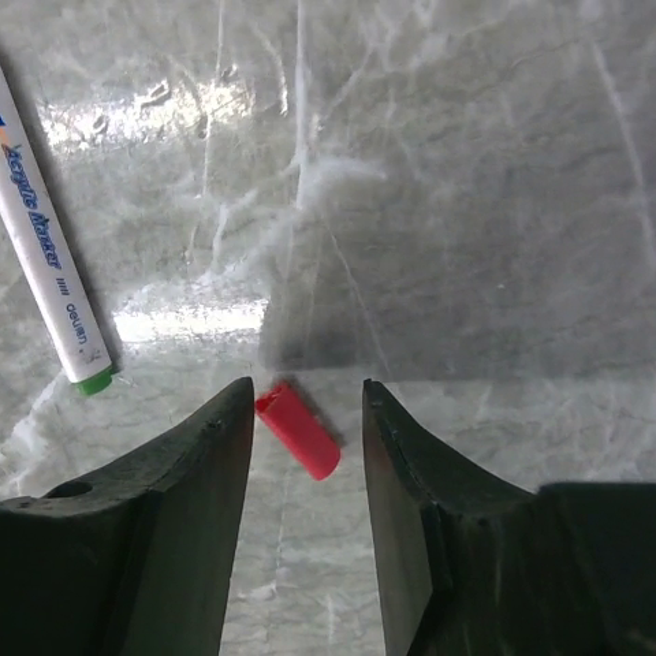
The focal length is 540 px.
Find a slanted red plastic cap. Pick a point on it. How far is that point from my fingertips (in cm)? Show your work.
Where the fingertips would meet: at (305, 392), depth ≈ 14.9 cm
Slanted red plastic cap: at (299, 431), depth ≈ 16.2 cm
Forward = object depth - fingertip depth = 16.2 - 14.9 = 1.3 cm
Right of the fingertips ≈ -0.2 cm
Down from the fingertips ≈ 1.3 cm
Straight-line distance = √(forward² + right² + down²) = √(1.3² + (-0.2)² + 1.3²) = 1.8 cm
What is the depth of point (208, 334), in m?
0.16
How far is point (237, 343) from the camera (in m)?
0.16
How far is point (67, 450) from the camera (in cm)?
18.6
